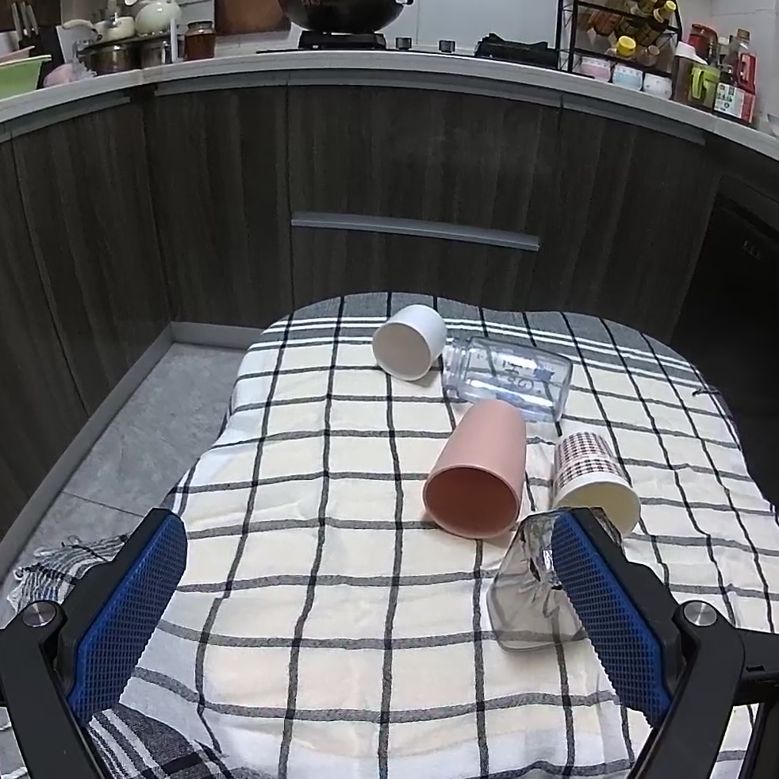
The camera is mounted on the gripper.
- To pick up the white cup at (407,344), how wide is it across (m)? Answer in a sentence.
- Measured across, the white cup at (407,344) comes to 0.083m.
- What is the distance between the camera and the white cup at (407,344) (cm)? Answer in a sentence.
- The depth of the white cup at (407,344) is 49.3cm.
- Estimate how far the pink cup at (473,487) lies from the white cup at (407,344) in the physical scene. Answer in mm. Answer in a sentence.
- The actual distance between the white cup at (407,344) and the pink cup at (473,487) is close to 185mm.
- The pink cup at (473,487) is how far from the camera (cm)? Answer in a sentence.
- Measured from the camera, the pink cup at (473,487) is 35.5cm away.
